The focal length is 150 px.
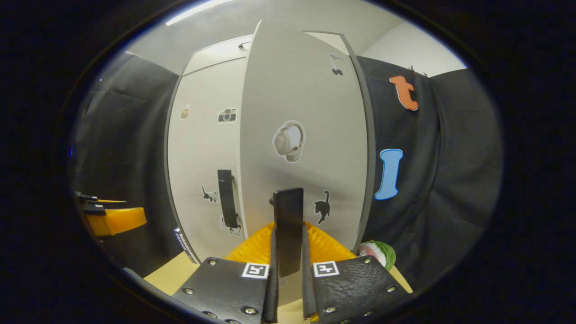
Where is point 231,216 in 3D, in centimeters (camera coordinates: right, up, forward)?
(-12.3, -12.2, 27.1)

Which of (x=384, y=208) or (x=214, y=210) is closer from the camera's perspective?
(x=214, y=210)

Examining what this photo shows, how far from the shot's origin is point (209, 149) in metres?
0.291

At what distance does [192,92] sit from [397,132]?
0.874 meters

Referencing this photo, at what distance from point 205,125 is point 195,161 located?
0.325ft

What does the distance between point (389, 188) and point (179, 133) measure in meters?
0.903

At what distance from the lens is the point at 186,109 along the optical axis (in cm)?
28.0

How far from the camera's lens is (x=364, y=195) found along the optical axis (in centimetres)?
26.4

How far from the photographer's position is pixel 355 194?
0.255 meters

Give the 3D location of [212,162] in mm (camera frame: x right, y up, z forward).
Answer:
(-173, 7, 294)

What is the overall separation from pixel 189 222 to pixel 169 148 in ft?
0.817

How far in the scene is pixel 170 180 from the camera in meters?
0.301

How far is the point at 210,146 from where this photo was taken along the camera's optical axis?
0.290m

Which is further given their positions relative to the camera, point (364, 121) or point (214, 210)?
point (214, 210)

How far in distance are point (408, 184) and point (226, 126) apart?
883mm

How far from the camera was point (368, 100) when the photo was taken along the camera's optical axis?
9.65 inches

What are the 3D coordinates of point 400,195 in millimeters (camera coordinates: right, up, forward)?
(621, -192, 604)

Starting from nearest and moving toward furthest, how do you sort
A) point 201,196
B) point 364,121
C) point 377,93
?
1. point 364,121
2. point 201,196
3. point 377,93

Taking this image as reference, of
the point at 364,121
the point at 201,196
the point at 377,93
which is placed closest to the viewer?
the point at 364,121

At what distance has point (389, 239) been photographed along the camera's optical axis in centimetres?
64.8

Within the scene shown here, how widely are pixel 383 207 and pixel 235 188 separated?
2.449ft

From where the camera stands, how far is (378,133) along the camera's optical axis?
1.927 feet

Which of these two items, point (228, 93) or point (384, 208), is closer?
point (228, 93)
